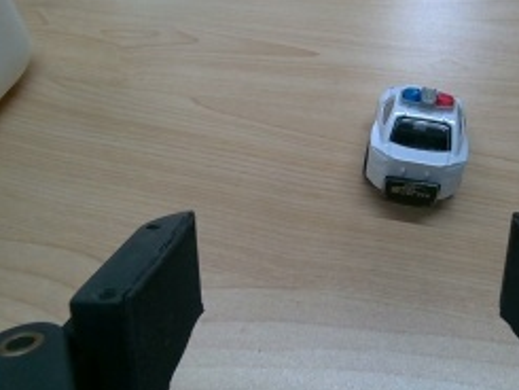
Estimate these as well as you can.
Planning a pinch grasp on the small white toy police car: how wide is it? -> 3.9 centimetres
